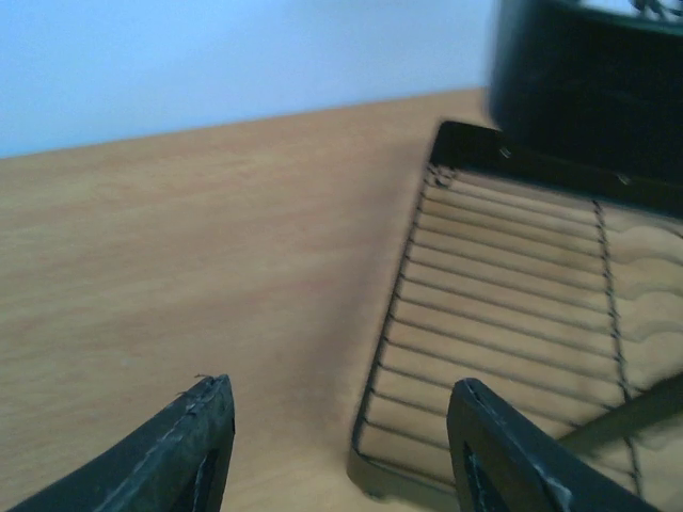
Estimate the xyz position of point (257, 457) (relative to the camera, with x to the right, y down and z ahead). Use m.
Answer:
(-0.047, 0.118, 0.241)

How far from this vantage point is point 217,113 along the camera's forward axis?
1.415 ft

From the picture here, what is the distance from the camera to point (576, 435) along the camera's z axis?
9.92 inches

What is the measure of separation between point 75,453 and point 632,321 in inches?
15.32

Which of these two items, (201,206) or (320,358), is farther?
(201,206)

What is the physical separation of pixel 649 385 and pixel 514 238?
144 mm

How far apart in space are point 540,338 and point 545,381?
0.108 feet

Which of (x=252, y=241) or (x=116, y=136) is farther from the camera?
(x=116, y=136)

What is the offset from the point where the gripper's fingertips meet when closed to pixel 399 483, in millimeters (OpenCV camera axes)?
(29, 79, 108)

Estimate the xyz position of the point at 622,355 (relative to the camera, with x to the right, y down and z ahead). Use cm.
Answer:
(20.5, 7.4, 29.8)

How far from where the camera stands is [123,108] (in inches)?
15.51

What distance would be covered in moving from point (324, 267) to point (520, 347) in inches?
6.10

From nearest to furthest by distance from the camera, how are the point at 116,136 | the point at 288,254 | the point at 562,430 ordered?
the point at 562,430 < the point at 288,254 < the point at 116,136

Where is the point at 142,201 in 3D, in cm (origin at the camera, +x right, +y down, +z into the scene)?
(-16.9, -4.5, 35.9)

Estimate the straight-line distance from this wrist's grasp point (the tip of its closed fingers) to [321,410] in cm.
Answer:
17.7

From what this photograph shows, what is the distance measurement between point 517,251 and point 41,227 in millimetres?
393

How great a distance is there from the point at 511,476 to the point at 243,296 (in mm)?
265

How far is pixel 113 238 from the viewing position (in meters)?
0.332

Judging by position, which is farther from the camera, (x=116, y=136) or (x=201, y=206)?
(x=116, y=136)

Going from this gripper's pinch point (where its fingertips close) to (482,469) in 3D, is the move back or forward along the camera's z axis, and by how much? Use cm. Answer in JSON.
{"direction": "back", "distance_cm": 3.0}

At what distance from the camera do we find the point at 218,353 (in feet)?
0.914

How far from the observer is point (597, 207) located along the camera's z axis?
0.375m

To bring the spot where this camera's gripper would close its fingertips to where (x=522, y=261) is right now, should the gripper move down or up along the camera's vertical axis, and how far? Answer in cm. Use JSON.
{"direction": "up", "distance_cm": 2.6}

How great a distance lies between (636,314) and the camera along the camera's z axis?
322 mm

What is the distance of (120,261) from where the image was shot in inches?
12.53

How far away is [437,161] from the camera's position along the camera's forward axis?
15.06 inches

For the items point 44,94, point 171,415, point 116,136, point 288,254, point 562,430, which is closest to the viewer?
point 171,415
